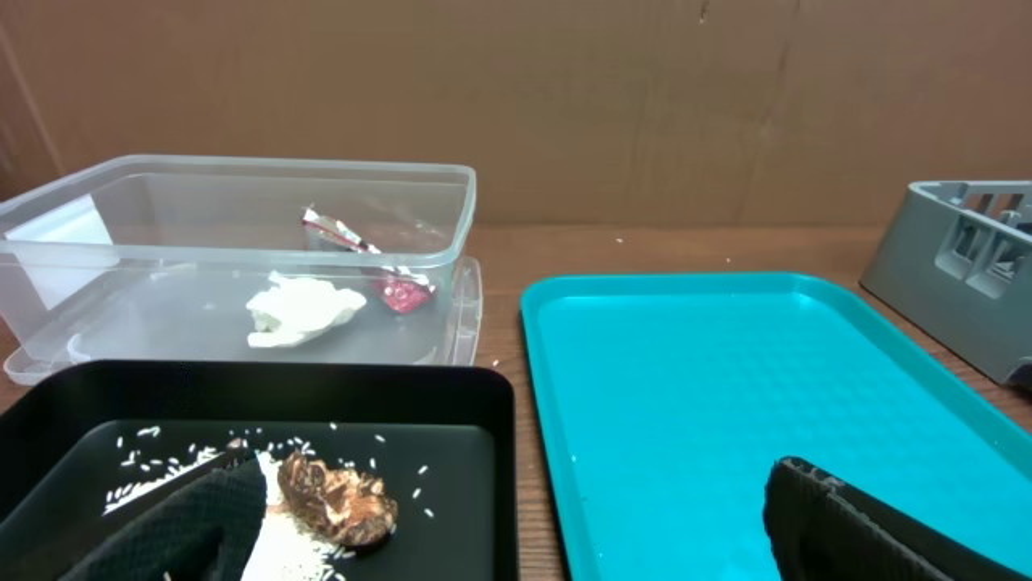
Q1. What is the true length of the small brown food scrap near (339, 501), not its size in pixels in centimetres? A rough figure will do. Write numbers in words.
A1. six centimetres

